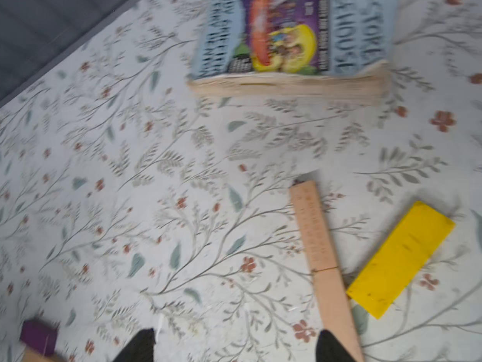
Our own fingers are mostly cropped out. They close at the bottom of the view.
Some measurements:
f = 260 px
Prompt: For alignment with the purple block at [38, 335], is a rightward move of the end effector required? Write 1 for yes and 0 for no.
Response: 0

Prompt: With respect to the gripper, is the yellow block at [423, 227] located on the left or on the right?
Response: right

Prompt: How far must the end effector move forward until its tips are level with the purple block at [38, 335] in millimeters?
Response: 178 mm

Prompt: gripper pushed 52 mm where it points... still short of the yellow block at [423, 227]? Write 1 for yes and 0 for no.
Response: 1

